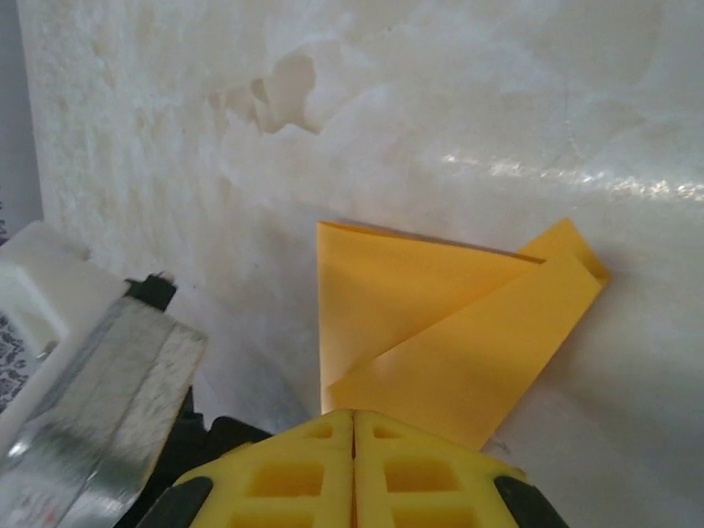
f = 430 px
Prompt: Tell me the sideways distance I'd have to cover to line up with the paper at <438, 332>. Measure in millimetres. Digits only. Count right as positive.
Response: 23

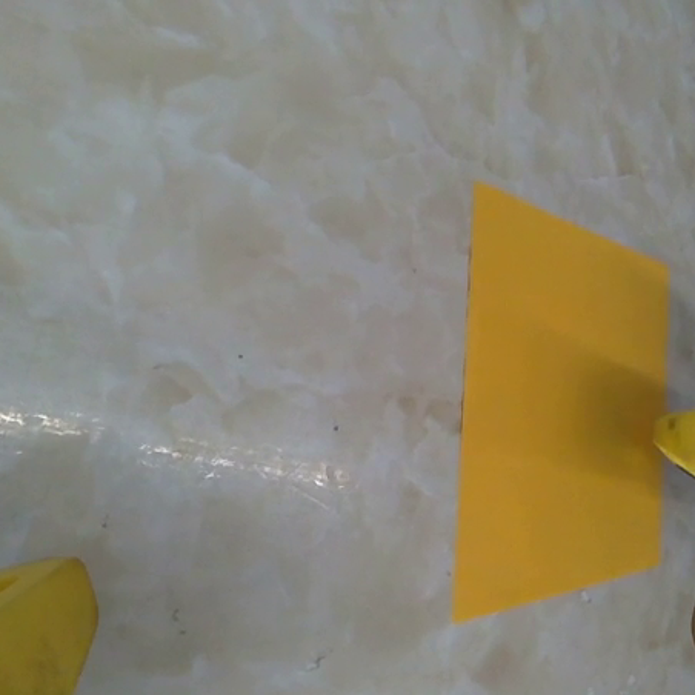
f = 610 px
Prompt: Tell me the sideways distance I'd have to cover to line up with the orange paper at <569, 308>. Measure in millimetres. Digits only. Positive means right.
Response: 93

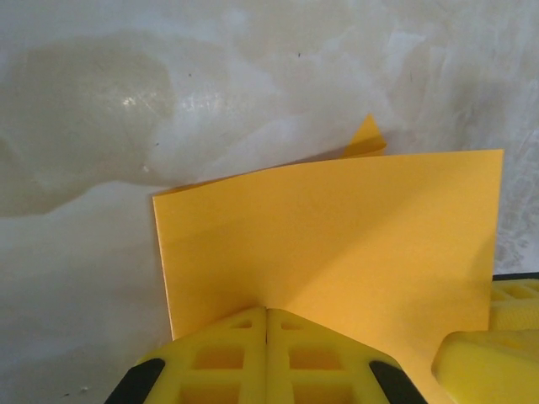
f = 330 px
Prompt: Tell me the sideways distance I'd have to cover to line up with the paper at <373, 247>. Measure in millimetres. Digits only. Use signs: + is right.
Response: 33

